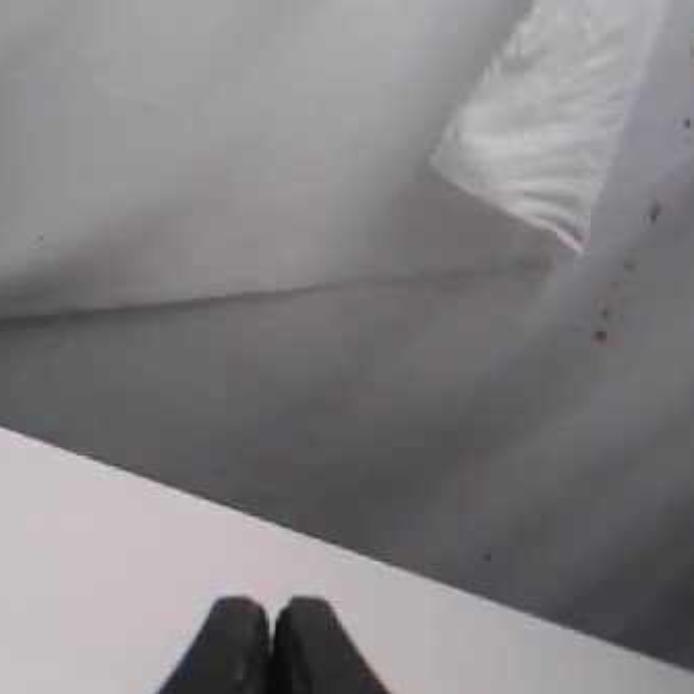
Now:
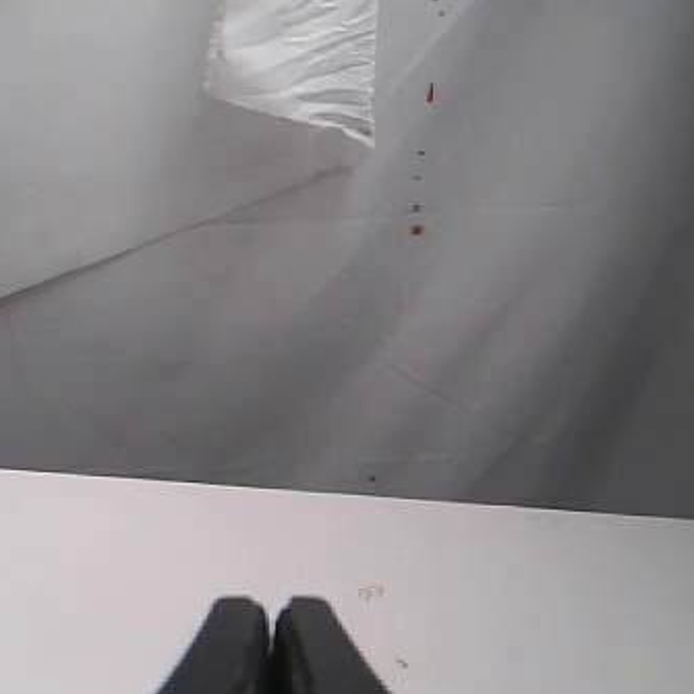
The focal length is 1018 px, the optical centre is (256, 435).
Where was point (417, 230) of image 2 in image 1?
[601, 336]
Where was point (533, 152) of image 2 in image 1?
out of view
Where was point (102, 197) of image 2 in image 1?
[299, 233]
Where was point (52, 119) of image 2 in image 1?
[273, 148]
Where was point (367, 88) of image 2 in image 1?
[592, 197]
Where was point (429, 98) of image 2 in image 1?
[652, 217]
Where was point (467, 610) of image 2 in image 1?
out of view
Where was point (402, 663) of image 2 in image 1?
out of view
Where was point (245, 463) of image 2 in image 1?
[365, 516]
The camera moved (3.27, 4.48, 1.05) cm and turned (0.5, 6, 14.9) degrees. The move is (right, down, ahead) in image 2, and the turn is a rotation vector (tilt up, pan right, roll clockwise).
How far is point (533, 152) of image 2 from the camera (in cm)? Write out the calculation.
In image 1: out of view, so can't triangulate
Depth ≈ 87.5 cm
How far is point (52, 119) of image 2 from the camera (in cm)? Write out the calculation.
In image 1: (273, 148)
Lens distortion: small
Corrected for the turn = (273, 148) rotated by (-0.5, -6, -14.9) degrees = (94, 174)
Disparity in y = 174 - 119 = 55 px
Pixels from centre = 174 - 435 = -261 px
Depth = (focal length × move down - pixels from centre × move ahead) / disparity = (1018 × 4.48 - (-261) × 1.05) / 55 = (4560.64 - (-274.05)) / 55 = 4834.69 / 55 = 87.9 cm
